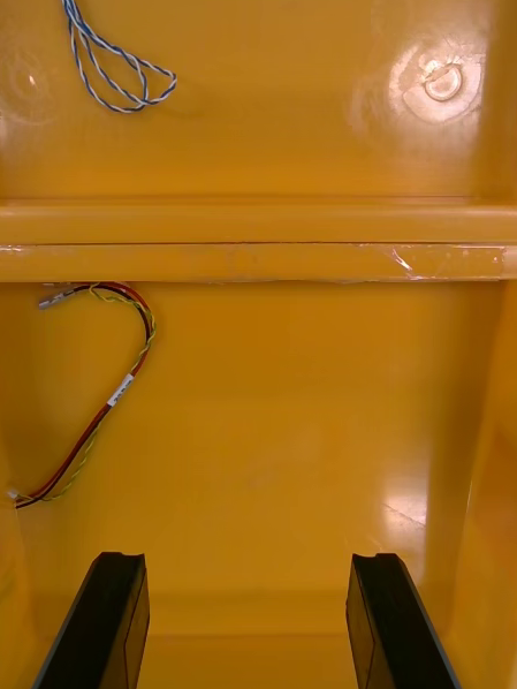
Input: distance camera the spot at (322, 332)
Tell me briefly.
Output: The spot at (322, 332) appears at a camera distance of 26.7 centimeters.
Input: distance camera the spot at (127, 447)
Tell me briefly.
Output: The spot at (127, 447) appears at a camera distance of 28.4 centimeters.
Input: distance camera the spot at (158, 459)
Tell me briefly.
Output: The spot at (158, 459) appears at a camera distance of 28.7 centimeters.
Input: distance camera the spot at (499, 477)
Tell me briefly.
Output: The spot at (499, 477) appears at a camera distance of 27.7 centimeters.
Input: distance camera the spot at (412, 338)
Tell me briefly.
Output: The spot at (412, 338) appears at a camera distance of 27.0 centimeters.
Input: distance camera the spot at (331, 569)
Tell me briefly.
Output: The spot at (331, 569) appears at a camera distance of 31.8 centimeters.
